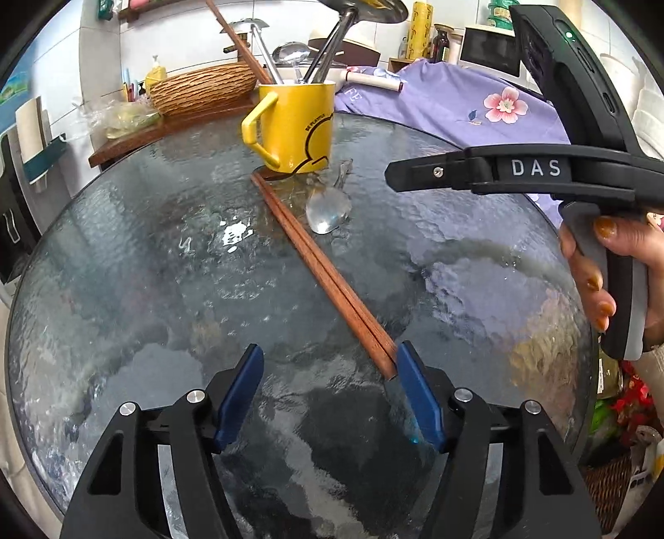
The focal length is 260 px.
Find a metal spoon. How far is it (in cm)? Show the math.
Position in the image: (328, 208)
Edges: (309, 196), (349, 197)
Size in the image = sqrt((349 - 309)^2 + (197 - 196)^2) = 40 px
True size: about 3.5 cm
Depth = focal length * true size / size in the image = 260 * 3.5 / 40 = 22.8 cm
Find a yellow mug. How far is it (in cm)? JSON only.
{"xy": [294, 113], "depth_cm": 21.0}
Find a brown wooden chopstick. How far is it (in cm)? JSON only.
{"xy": [381, 348], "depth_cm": 12.9}
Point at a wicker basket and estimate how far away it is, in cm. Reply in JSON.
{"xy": [203, 88], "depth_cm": 49.9}
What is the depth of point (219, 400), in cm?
7.0
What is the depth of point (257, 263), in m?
0.173
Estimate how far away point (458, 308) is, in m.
0.158
